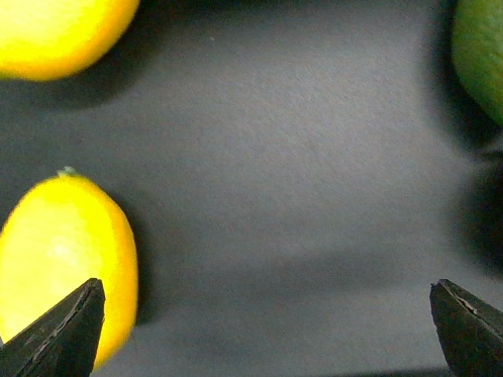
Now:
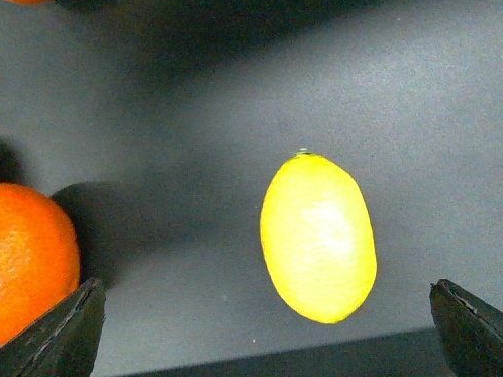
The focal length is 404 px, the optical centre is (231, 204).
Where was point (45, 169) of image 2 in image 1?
out of view
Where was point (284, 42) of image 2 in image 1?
hidden
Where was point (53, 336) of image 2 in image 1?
on the gripper
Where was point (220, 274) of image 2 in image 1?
out of view
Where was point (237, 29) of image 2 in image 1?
hidden
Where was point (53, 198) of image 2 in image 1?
out of view
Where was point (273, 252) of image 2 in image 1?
out of view
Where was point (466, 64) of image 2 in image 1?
[274, 99]
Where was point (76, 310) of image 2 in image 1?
on the gripper
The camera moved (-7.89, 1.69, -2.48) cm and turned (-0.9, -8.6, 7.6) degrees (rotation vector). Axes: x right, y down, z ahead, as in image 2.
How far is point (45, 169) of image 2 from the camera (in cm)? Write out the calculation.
Same point in image 1: out of view, so can't triangulate
Estimated depth ≈ 27.2 cm
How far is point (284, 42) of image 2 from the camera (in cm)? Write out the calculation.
Same point in image 1: hidden, so can't triangulate
Estimated depth ≈ 22.6 cm
